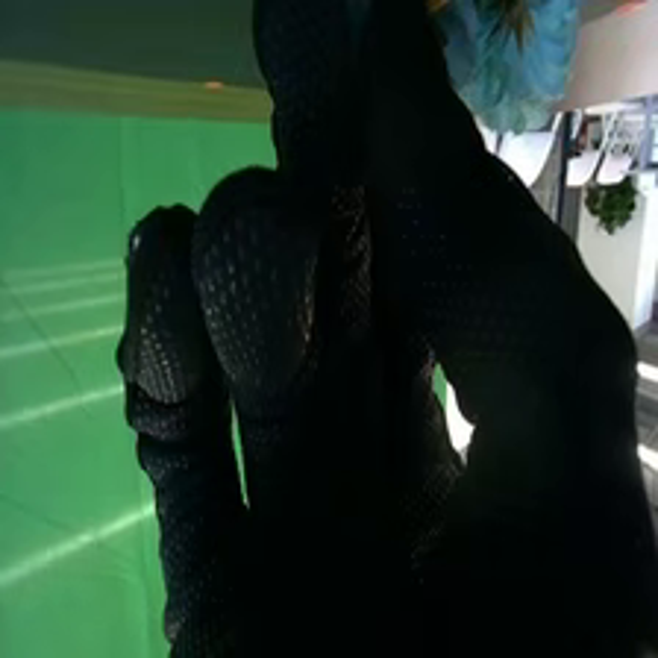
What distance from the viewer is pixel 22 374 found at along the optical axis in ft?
1.88

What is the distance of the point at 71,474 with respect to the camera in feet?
2.03

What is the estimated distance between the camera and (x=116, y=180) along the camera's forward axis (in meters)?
0.62

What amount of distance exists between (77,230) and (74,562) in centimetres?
35.8

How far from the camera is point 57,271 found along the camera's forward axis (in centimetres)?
58.3

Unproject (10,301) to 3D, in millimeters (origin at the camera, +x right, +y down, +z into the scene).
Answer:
(-543, -24, 556)

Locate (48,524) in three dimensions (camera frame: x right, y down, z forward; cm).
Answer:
(-52.4, 20.5, 60.8)

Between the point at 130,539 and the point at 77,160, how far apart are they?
1.402 ft

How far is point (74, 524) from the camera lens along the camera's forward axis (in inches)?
24.70

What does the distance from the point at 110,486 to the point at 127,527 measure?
0.207 feet

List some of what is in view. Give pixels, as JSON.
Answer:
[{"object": "ruffled blue bloom", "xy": [515, 66]}]

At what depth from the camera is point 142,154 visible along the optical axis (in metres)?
0.64

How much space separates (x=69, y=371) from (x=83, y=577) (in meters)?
0.23

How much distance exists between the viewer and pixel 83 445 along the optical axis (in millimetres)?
626

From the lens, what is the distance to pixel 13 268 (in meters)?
0.55
